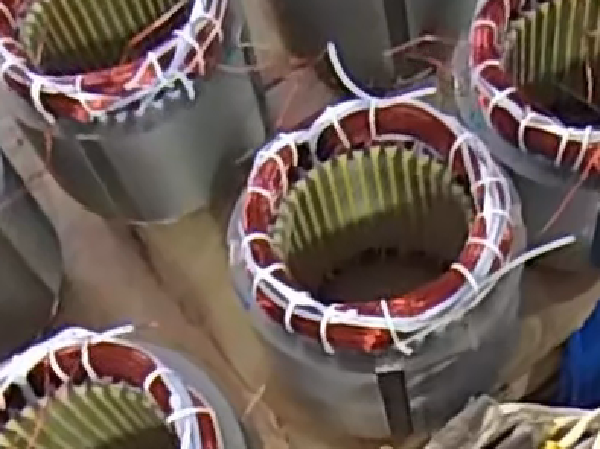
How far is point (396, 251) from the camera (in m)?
0.492
